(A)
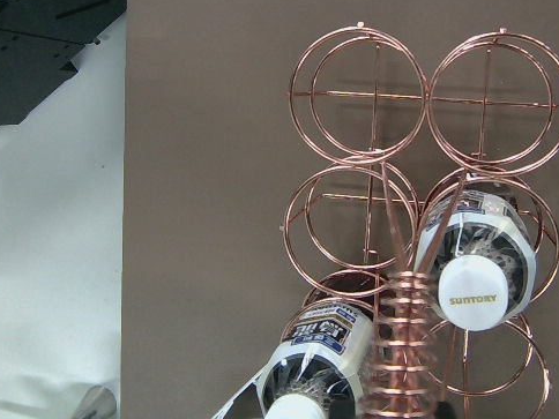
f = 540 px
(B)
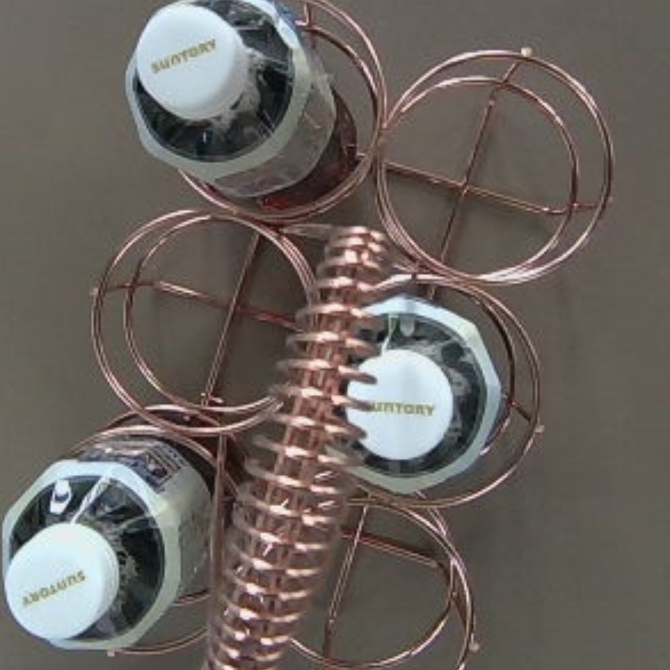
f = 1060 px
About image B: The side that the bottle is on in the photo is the left.
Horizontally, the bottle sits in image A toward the right.
